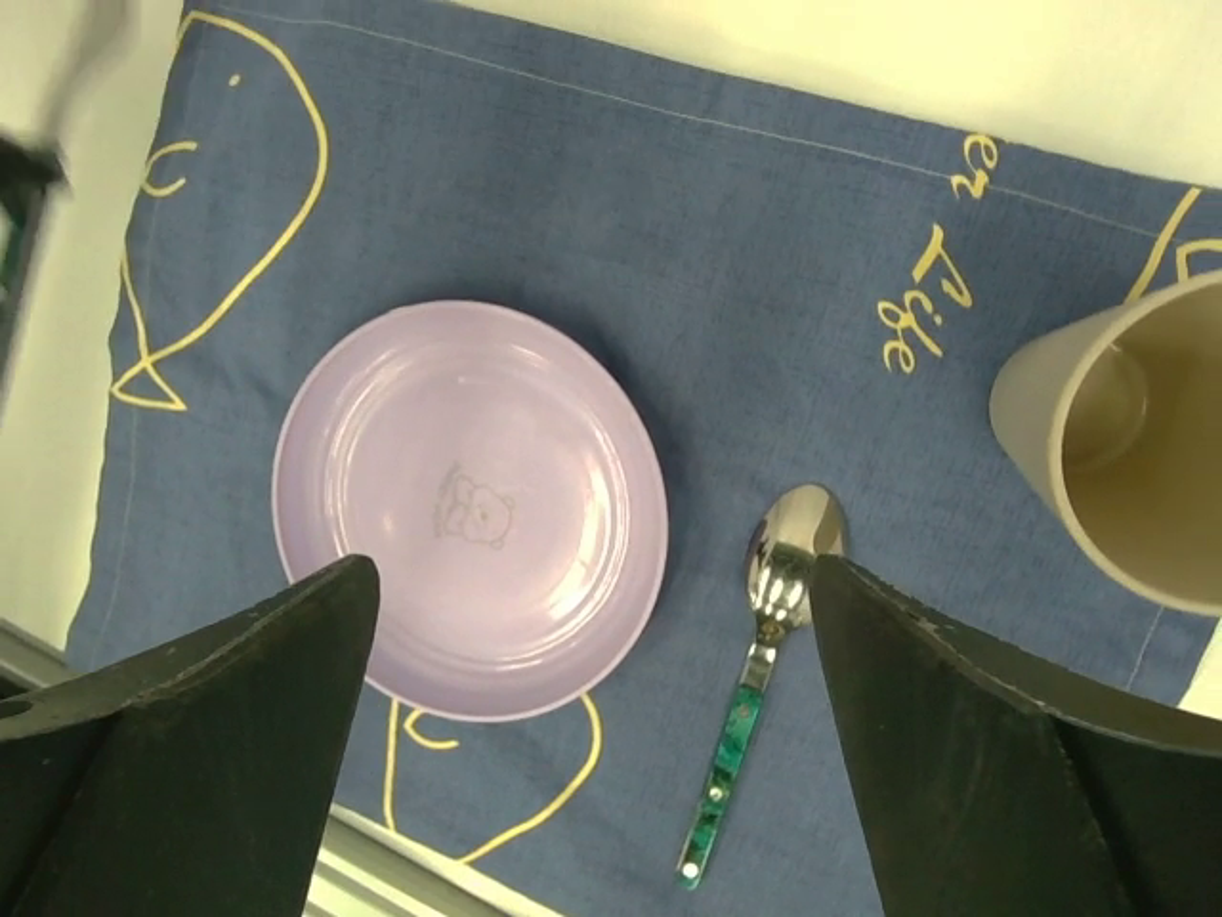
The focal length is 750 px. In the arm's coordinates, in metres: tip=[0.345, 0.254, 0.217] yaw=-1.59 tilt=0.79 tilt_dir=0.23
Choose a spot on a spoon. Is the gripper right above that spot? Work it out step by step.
Spoon: pixel (799, 530)
Where the gripper would land: (701, 460)
Error right in the image ≈ 0.044 m
Error up in the image ≈ -0.030 m
Image right, in the arm's axes = (cos(yaw), sin(yaw)) = (cos(-1.59), sin(-1.59)) = (-0.019, -1.000)
Image up, in the arm's axes = (-sin(yaw), cos(yaw)) = (1.000, -0.019)
Move = error right × image right + error up × image up = 0.044 × (-0.019, -1.000) + (-0.030) × (1.000, -0.019) = (-0.031, -0.043) m
New position = tip + move = (0.345, 0.254) + (-0.031, -0.043) = (0.314, 0.211) m
Distance to move = √((-0.031)² + (-0.043)²) = 0.053 m
Lined up (within 0.02 m)? 0.053 ≥ 0.02, so no
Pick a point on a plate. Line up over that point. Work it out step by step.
Plate: pixel (461, 447)
Where the gripper would land: (701, 460)
Error right in the image ≈ -0.118 m
Error up in the image ≈ 0.003 m
Image right, in the arm's axes = (cos(yaw), sin(yaw)) = (cos(-1.59), sin(-1.59)) = (-0.019, -1.000)
Image up, in the arm's axes = (-sin(yaw), cos(yaw)) = (1.000, -0.019)
Move = error right × image right + error up × image up = -0.118 × (-0.019, -1.000) + 0.003 × (1.000, -0.019) = (0.005, 0.118) m
New position = tip + move = (0.345, 0.254) + (0.005, 0.118) = (0.350, 0.372) m
Distance to move = √(0.005² + 0.118²) = 0.118 m
Lined up already (within 0.02 m)? 0.118 ≥ 0.02, so no
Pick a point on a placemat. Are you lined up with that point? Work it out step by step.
Placemat: pixel (808, 277)
Where the gripper would land: (701, 460)
Error right in the image ≈ 0.043 m
Error up in the image ≈ 0.080 m
Image right, in the arm's axes = (cos(yaw), sin(yaw)) = (cos(-1.59), sin(-1.59)) = (-0.019, -1.000)
Image up, in the arm's axes = (-sin(yaw), cos(yaw)) = (1.000, -0.019)
Move = error right × image right + error up × image up = 0.043 × (-0.019, -1.000) + 0.080 × (1.000, -0.019) = (0.079, -0.045) m
New position = tip + move = (0.345, 0.254) + (0.079, -0.045) = (0.424, 0.209) m
Distance to move = √(0.079² + (-0.045)²) = 0.091 m
Lined up (within 0.02 m)? 0.091 ≥ 0.02, so no
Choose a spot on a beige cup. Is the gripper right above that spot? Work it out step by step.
Beige cup: pixel (1104, 409)
Where the gripper would land: (701, 460)
Error right in the image ≈ 0.161 m
Error up in the image ≈ 0.026 m
Image right, in the arm's axes = (cos(yaw), sin(yaw)) = (cos(-1.59), sin(-1.59)) = (-0.019, -1.000)
Image up, in the arm's axes = (-sin(yaw), cos(yaw)) = (1.000, -0.019)
Move = error right × image right + error up × image up = 0.161 × (-0.019, -1.000) + 0.026 × (1.000, -0.019) = (0.023, -0.161) m
New position = tip + move = (0.345, 0.254) + (0.023, -0.161) = (0.368, 0.093) m
Distance to move = √(0.023² + (-0.161)²) = 0.163 m
Lined up (within 0.02 m)? 0.163 ≥ 0.02, so no
